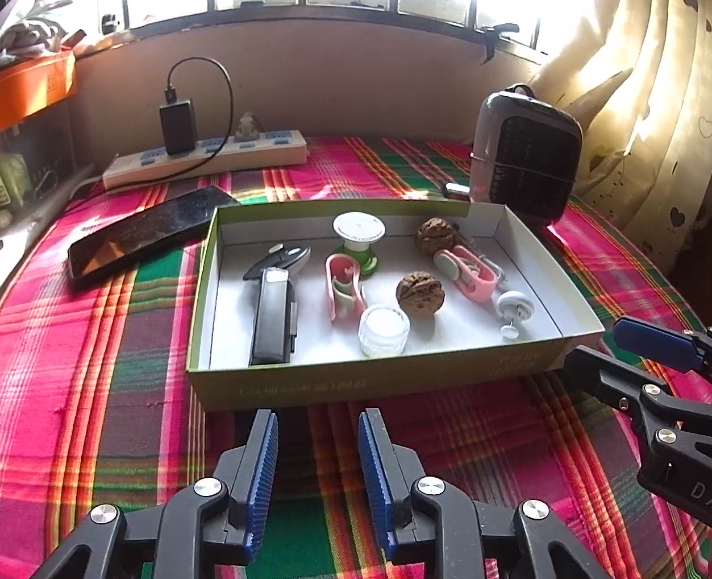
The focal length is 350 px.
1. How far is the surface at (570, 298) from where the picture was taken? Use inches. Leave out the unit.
8.5
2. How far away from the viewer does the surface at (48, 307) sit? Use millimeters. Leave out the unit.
195
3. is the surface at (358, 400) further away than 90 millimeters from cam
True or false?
True.
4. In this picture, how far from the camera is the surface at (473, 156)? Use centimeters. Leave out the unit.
32.5
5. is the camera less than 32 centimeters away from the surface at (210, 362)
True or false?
True.
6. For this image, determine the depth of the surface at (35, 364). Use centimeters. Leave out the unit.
15.7
